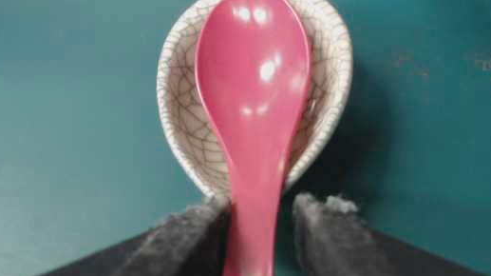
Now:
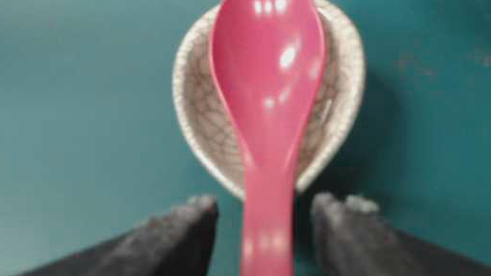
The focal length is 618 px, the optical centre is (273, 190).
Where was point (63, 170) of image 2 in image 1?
[48, 154]
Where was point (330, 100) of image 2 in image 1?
[315, 101]
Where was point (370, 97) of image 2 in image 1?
[362, 96]
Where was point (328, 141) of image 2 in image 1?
[310, 144]
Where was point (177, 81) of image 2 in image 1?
[161, 74]
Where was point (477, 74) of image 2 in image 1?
[473, 78]
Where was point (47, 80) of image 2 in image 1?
[40, 56]
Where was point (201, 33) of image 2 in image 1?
[190, 24]
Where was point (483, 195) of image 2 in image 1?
[464, 209]
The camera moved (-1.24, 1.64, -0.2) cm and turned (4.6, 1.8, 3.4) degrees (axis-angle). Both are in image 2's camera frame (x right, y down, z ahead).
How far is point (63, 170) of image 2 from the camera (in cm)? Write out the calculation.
Match in image 1: (48, 154)
Lens distortion: small
Corrected for the turn = (48, 154) rotated by (-4.6, -1.8, -3.4) degrees = (26, 218)
Parallax in y = 218 - 170 = 48 px
Pixels from centre = 218 - 190 = 28 px
Depth = (focal length × move down - pixels from centre × move ahead) / parallax = (618 × 1.64 - 28 × (-0.2)) / 48 = (1013.52 - (-5.6)) / 48 = 1019.12 / 48 = 21.2 cm
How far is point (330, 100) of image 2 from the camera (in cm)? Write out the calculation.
Match in image 1: (315, 101)
Lens distortion: small
Corrected for the turn = (315, 101) rotated by (-4.6, -1.8, -3.4) degrees = (291, 150)
Parallax in y = 150 - 100 = 50 px
Pixels from centre = 150 - 190 = -40 px
Depth = (focal length × move down - pixels from centre × move ahead) / parallax = (618 × 1.64 - (-40) × (-0.2)) / 50 = (1013.52 - 8) / 50 = 1005.52 / 50 = 20.1 cm
